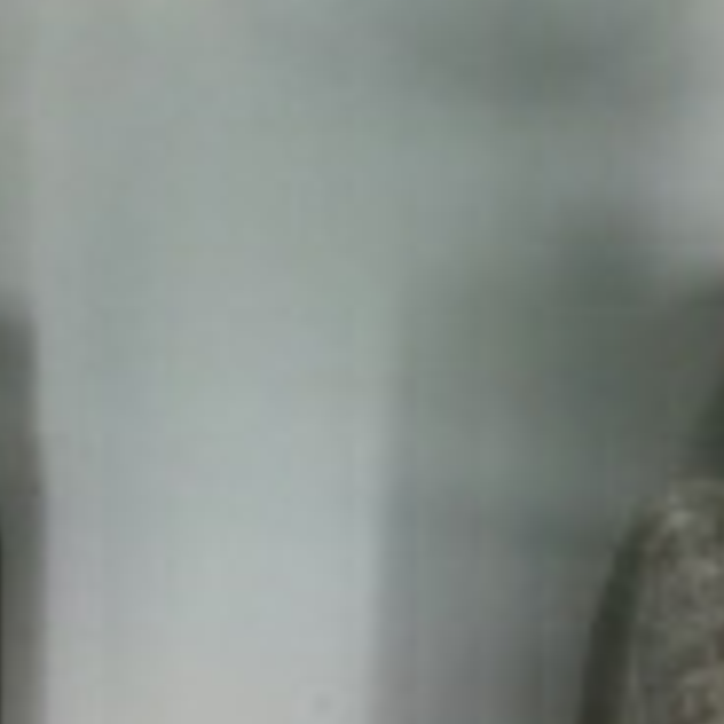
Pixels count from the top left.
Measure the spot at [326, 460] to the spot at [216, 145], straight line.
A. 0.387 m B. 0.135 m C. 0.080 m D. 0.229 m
C. 0.080 m

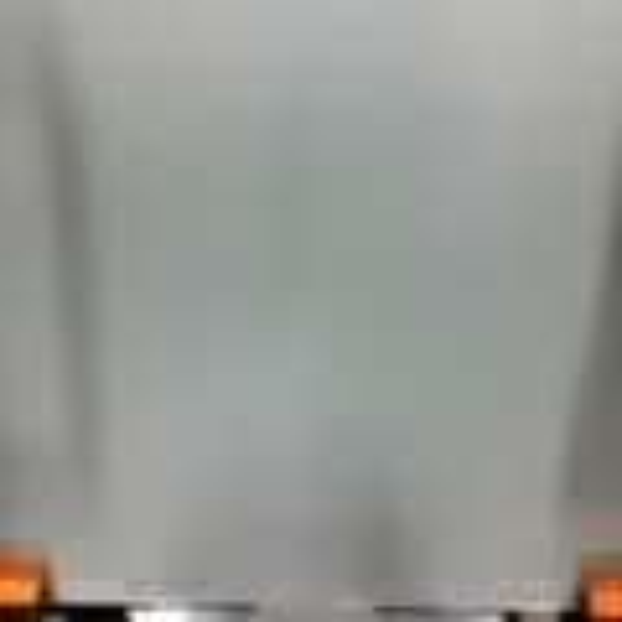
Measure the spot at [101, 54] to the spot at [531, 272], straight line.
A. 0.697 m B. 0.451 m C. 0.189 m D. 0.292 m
C. 0.189 m

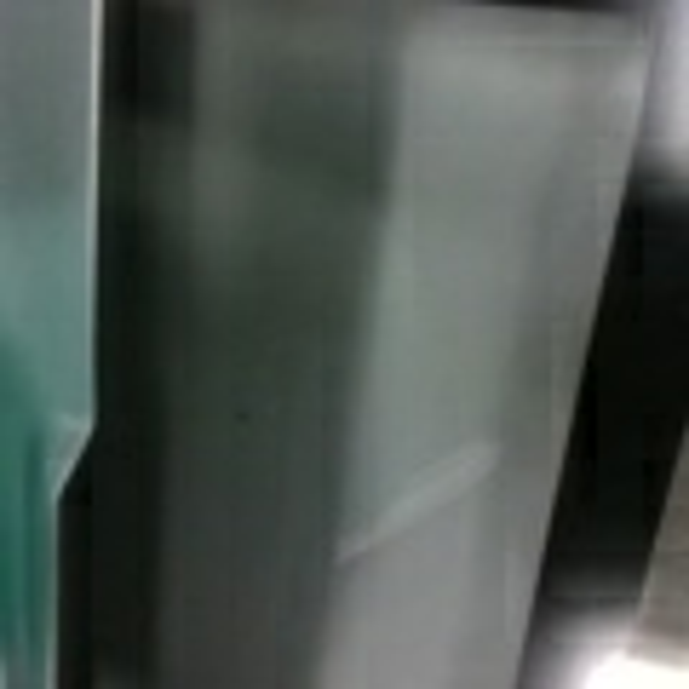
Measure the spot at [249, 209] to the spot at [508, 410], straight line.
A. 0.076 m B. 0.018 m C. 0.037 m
A. 0.076 m

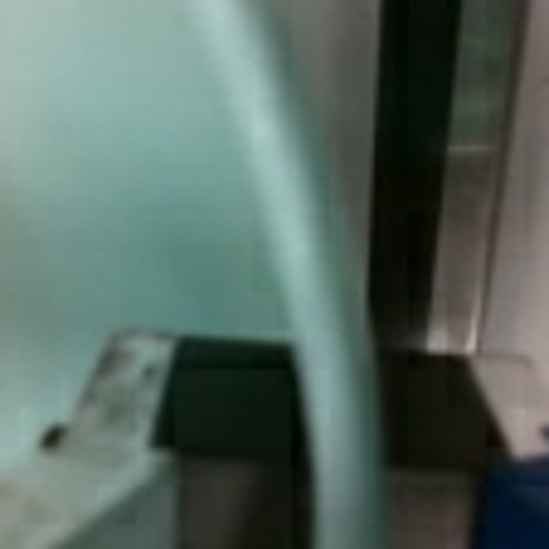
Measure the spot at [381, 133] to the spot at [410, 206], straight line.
0.018 m.

